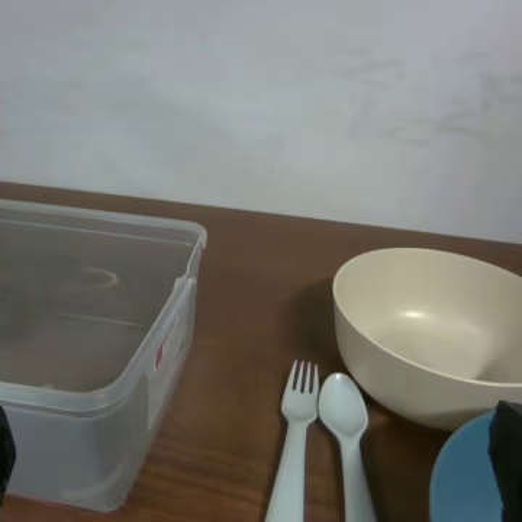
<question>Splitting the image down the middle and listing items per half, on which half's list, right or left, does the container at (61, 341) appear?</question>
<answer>left</answer>
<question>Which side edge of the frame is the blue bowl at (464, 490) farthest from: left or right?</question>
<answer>left</answer>
